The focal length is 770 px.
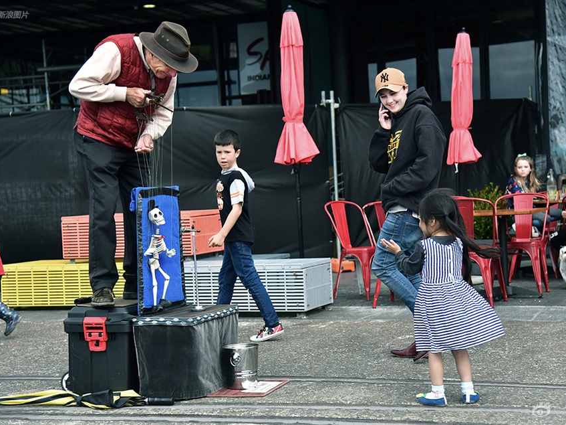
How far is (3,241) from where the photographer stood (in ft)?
34.4

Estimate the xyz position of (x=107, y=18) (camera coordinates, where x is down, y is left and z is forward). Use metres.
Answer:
(-4.12, 3.74, 16.42)

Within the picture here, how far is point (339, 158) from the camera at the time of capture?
11.8 m

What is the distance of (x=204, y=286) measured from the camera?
7.48 metres

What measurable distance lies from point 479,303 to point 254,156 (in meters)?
6.92

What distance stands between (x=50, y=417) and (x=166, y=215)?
1.28 meters

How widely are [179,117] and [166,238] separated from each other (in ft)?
20.4

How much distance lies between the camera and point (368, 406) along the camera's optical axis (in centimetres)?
400

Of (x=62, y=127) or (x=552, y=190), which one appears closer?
(x=552, y=190)

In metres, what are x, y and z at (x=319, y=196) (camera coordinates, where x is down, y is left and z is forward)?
(-0.22, -0.51, 10.71)

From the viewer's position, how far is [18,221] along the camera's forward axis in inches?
413

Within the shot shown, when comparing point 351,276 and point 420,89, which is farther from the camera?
point 351,276

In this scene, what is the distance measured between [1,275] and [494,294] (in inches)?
184

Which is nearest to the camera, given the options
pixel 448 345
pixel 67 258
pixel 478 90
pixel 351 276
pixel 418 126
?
pixel 448 345

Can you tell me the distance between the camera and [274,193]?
10664mm

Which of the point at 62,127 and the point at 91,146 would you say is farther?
the point at 62,127

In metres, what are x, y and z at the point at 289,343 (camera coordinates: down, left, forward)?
(0.99, -0.05, 5.89)

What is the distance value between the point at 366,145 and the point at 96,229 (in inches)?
272

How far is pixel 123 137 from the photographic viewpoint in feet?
15.3

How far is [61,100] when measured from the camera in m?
17.9

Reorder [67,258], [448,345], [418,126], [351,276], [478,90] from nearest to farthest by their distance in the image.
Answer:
[448,345] → [418,126] → [67,258] → [351,276] → [478,90]

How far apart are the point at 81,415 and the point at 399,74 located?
2924 mm

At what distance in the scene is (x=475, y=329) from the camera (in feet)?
13.0
